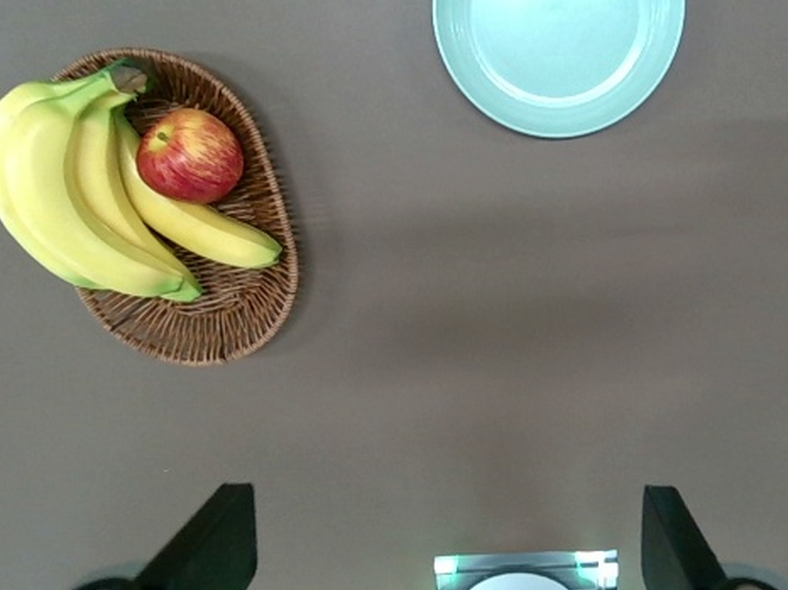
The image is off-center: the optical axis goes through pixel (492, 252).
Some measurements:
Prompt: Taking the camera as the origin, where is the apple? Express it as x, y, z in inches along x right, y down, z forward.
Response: -9.1, -3.0, 19.5

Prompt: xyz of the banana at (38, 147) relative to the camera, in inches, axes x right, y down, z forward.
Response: -12.5, -2.9, 17.9

